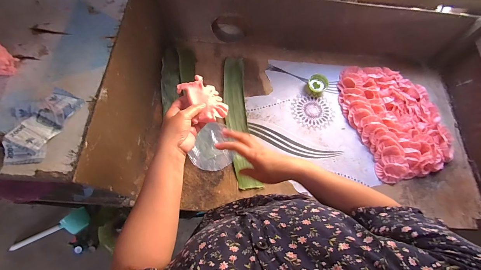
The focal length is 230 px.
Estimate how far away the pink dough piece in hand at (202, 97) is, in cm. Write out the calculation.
Edge pixels: (196, 74), (219, 118)
True size: about 9.5 cm
Size in pixels = sqrt((219 - 196)^2 + (118 - 74)^2) = 50 px
Distance = focal length * true size / size in pixels = 230 * 9.5 / 50 = 43.7 cm
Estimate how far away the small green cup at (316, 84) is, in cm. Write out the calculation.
Edge pixels: (307, 83), (328, 83)
True size: about 6.7 cm
Size in pixels = 328 - 307 = 21 px
Distance = focal length * true size / size in pixels = 230 * 6.7 / 21 = 73.4 cm
